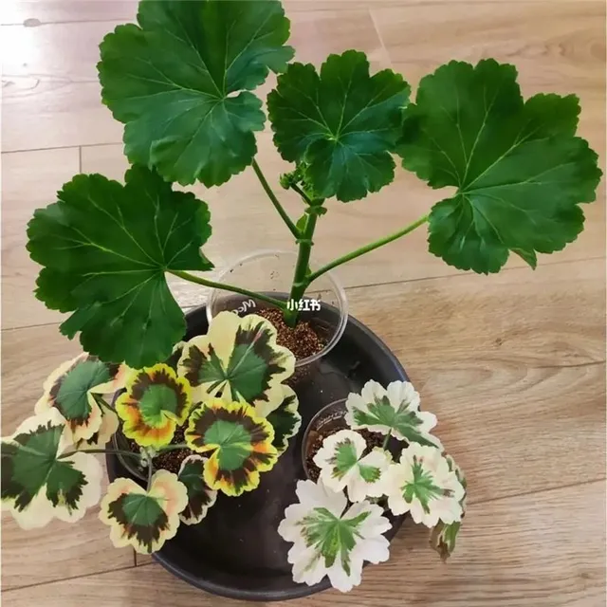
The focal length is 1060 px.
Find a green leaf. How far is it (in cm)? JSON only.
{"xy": [497, 166], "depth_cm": 56.4}
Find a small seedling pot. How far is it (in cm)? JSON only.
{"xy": [321, 430], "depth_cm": 68.7}
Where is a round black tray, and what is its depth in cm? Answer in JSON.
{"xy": [260, 512], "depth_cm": 68.3}
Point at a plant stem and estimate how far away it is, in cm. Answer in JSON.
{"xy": [367, 248], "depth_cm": 59.3}
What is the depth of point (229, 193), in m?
0.876
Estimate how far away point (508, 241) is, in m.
0.559
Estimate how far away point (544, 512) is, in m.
0.742
